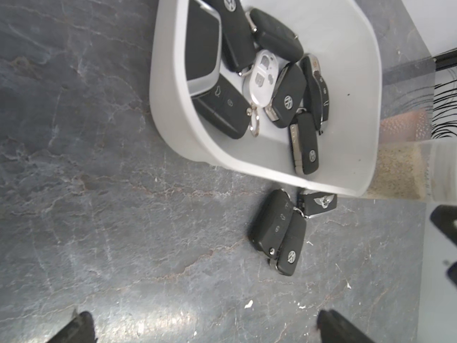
How far must the end effector move forward until its tips are level with the translucent cup @ x=413, y=170? Tell me briefly. 16.6 cm or so.
Am I to the right of the translucent cup @ x=413, y=170, meaning I should slide left? no
